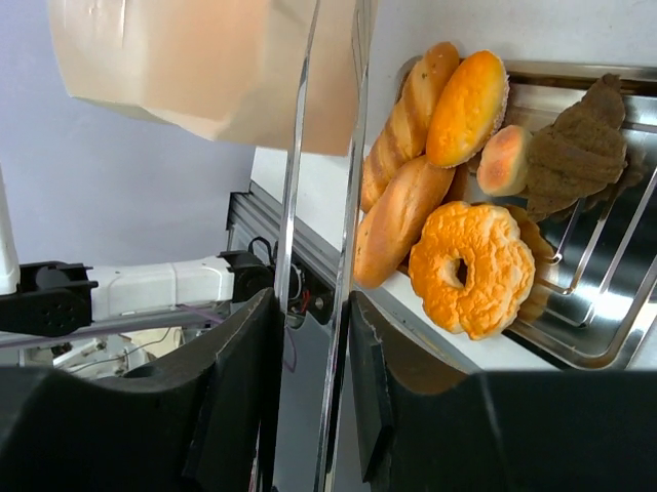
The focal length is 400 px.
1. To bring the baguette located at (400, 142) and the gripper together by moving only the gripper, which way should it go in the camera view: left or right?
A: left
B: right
B
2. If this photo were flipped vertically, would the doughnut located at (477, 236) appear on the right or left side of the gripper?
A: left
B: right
B
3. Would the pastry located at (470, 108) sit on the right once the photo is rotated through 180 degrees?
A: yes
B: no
B
